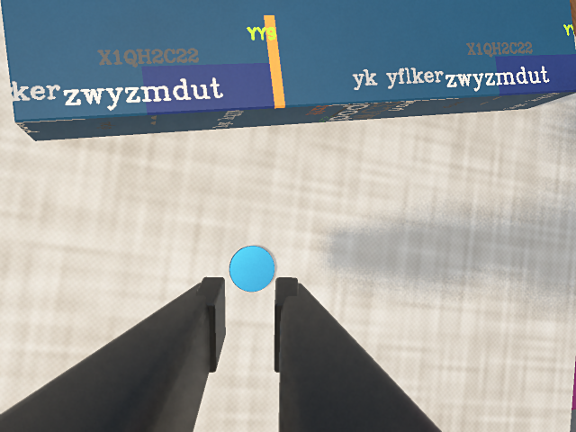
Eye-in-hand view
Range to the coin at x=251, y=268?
I'd estimate 23.6 centimeters.

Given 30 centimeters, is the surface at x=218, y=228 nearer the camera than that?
yes

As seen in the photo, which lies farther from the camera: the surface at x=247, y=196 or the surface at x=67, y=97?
The surface at x=247, y=196 is further.

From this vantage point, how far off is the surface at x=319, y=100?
Around 21.1 centimeters.

